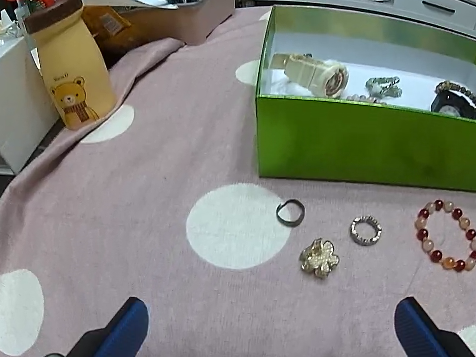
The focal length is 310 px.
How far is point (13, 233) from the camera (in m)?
0.193
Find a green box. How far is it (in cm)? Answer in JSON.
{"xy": [400, 143], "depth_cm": 19.2}
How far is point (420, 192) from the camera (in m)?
0.227
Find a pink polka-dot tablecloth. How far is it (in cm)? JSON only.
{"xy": [181, 175], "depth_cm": 23.4}
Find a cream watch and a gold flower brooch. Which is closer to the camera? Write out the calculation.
Cream watch: at (318, 74), depth: about 25.9 cm
Gold flower brooch: at (319, 259), depth: about 18.0 cm
Depths: 18.0 < 25.9
Closer: gold flower brooch
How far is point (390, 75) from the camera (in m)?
0.331
